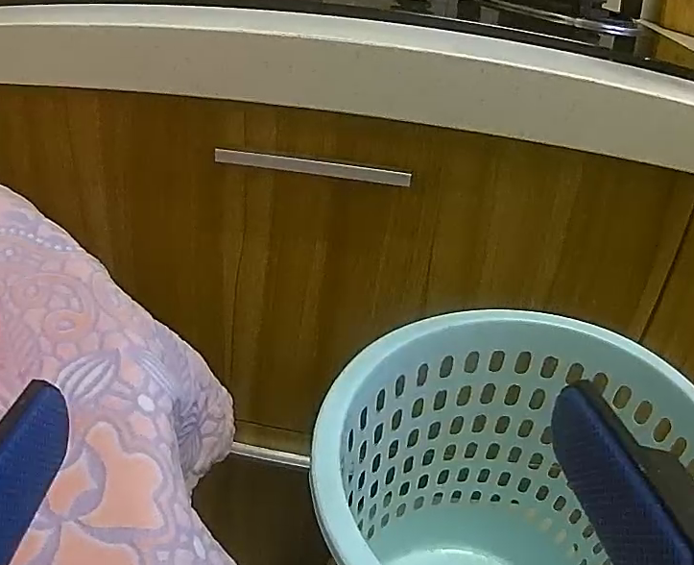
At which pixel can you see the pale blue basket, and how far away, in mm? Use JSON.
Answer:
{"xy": [522, 498], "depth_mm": 471}

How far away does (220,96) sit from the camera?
0.39 metres

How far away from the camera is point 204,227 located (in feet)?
1.51

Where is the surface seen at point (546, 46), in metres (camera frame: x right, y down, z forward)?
(0.157, -0.179, 0.414)

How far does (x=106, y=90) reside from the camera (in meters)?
0.40

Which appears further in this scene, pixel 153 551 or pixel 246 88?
pixel 246 88

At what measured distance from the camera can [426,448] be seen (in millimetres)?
444

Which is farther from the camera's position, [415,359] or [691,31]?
[691,31]

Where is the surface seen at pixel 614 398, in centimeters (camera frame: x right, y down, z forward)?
(19.5, 8.7, 39.5)

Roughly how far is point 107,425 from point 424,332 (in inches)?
8.66

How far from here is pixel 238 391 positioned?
56.5cm

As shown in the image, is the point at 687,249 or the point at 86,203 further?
the point at 86,203

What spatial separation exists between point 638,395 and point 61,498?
14.38 inches

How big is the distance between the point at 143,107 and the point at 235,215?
0.363ft

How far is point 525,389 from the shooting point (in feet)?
1.40

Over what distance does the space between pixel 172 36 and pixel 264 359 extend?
0.30 meters

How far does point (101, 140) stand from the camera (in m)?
0.43

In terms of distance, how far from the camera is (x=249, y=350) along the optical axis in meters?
0.53
